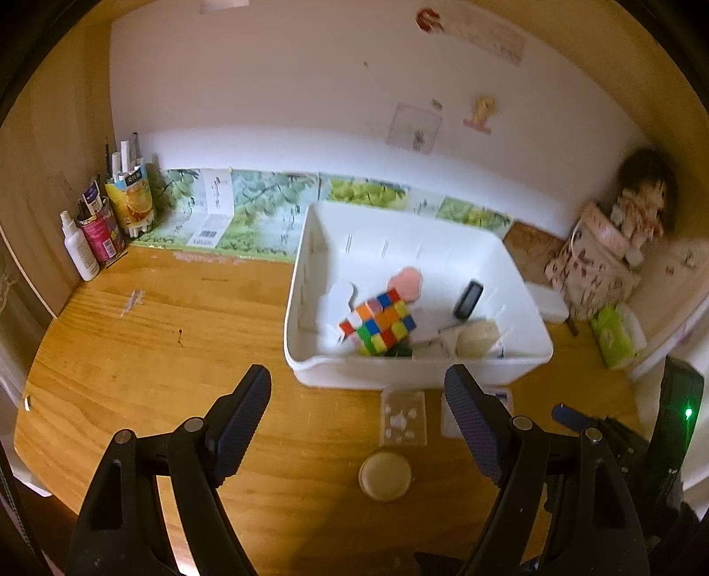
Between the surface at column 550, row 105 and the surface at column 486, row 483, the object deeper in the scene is the surface at column 550, row 105.
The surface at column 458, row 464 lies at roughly 0.245 m from the camera.
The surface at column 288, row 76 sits 0.278 m from the camera.
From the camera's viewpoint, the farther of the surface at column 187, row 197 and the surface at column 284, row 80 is the surface at column 187, row 197.
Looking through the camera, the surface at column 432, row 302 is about 0.394 m away.
